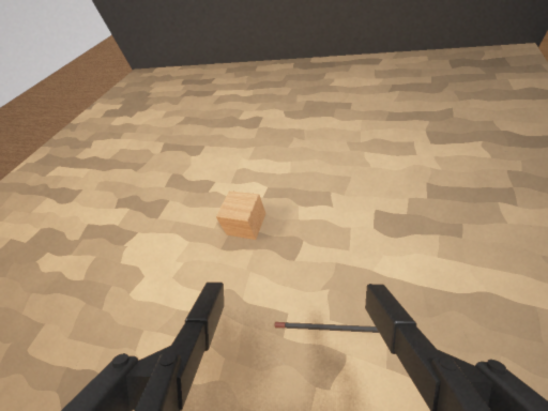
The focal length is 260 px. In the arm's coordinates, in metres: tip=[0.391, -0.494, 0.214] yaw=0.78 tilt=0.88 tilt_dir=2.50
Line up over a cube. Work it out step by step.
Cube: pixel (242, 214)
Where the gripper would land if lowered vertically: (318, 366)
Error right in the image: about -0.099 m
Error up in the image: about 0.200 m
Image right, in the arm's axes = (cos(yaw), sin(yaw)) = (cos(0.78), sin(0.78)) = (0.711, 0.703)
Image up, in the arm's axes = (-sin(yaw), cos(yaw)) = (-0.703, 0.711)
Move = error right * image right + error up * image up = -0.099 * (0.711, 0.703) + 0.200 * (-0.703, 0.711) = (-0.211, 0.073) m
New position = tip + move = (0.391, -0.494) + (-0.211, 0.073) = (0.180, -0.421) m
Distance to move = sqrt((-0.211)^2 + 0.073^2) = 0.223 m
Already lined up (within 0.02 m)? 0.223 >= 0.02, so no
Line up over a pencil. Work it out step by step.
Pencil: pixel (326, 326)
Where the gripper would land if lowered vertically: (318, 366)
Error right in the image: about 0.015 m
Error up in the image: about 0.042 m
Image right, in the arm's axes = (cos(yaw), sin(yaw)) = (cos(0.78), sin(0.78)) = (0.711, 0.703)
Image up, in the arm's axes = (-sin(yaw), cos(yaw)) = (-0.703, 0.711)
Move = error right * image right + error up * image up = 0.015 * (0.711, 0.703) + 0.042 * (-0.703, 0.711) = (-0.019, 0.040) m
New position = tip + move = (0.391, -0.494) + (-0.019, 0.040) = (0.372, -0.454) m
Distance to move = sqrt((-0.019)^2 + 0.040^2) = 0.044 m
Already lined up (within 0.02 m)? 0.044 >= 0.02, so no
